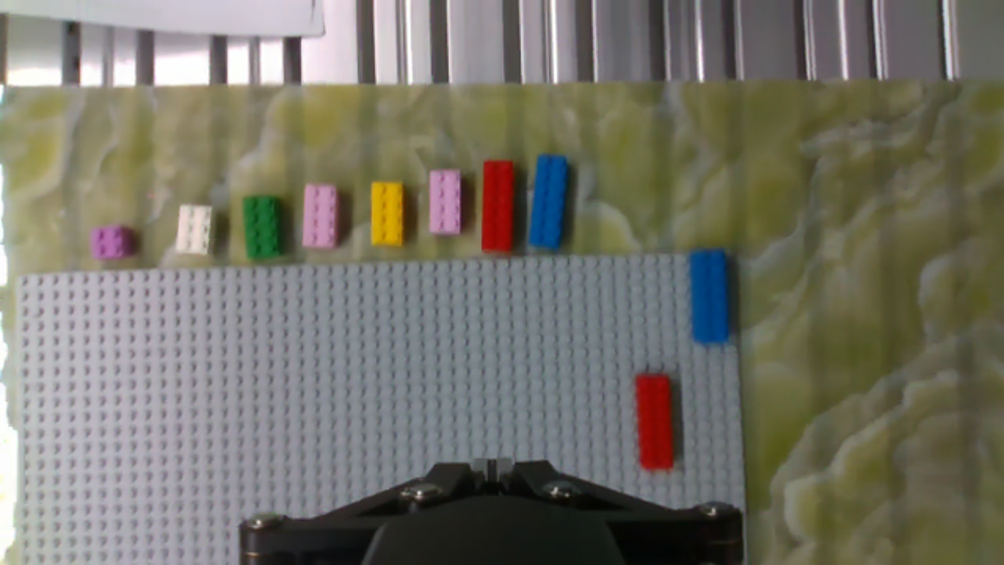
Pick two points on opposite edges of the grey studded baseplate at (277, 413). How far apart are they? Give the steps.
Real size ≈ 37.8 cm
Endpoints: (20, 422), (740, 397)
Size in the image = √((740 - 20)² + (422 - 397)²) = 720 px
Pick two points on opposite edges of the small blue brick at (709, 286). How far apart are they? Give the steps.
Real size ≈ 4.8 cm
Endpoints: (708, 250), (711, 342)
Size in the image = √((711 - 708)² + (342 - 250)²) = 92 px
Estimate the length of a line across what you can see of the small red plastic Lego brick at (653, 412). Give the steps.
Real size ≈ 4.8 cm
Endpoints: (652, 375), (656, 469)
Size in the image = √((656 - 652)² + (469 - 375)²) = 94 px
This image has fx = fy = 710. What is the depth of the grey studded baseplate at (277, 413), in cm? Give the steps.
Distance = focal length × real size / size in the image = 710 × 37.8 / 720 = 37.3 cm
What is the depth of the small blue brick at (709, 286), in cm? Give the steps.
Distance = focal length × real size / size in the image = 710 × 4.8 / 92 = 37.0 cm
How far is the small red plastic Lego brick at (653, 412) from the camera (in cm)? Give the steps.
Distance = focal length × real size / size in the image = 710 × 4.8 / 94 = 36.3 cm
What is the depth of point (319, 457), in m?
0.37
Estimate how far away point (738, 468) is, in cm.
37.4
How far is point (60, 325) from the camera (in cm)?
37.4
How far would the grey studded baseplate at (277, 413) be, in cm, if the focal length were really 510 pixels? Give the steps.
Distance = focal length × real size / size in the image = 510 × 37.8 / 720 = 26.8 cm
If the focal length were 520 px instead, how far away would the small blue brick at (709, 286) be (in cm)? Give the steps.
Distance = focal length × real size / size in the image = 520 × 4.8 / 92 = 27.1 cm
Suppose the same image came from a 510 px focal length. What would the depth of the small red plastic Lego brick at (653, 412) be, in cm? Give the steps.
Distance = focal length × real size / size in the image = 510 × 4.8 / 94 = 26.0 cm
